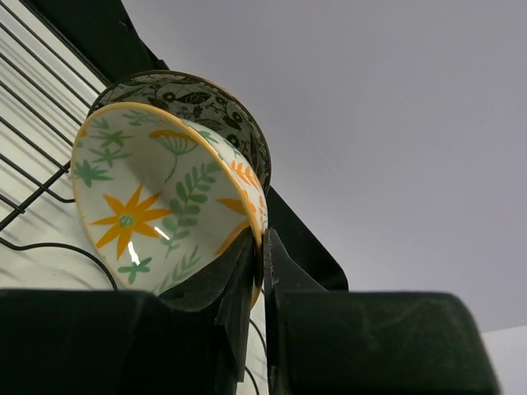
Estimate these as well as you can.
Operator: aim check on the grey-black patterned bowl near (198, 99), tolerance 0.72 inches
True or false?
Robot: False
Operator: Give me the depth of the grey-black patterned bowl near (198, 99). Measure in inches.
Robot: Roughly 7 inches
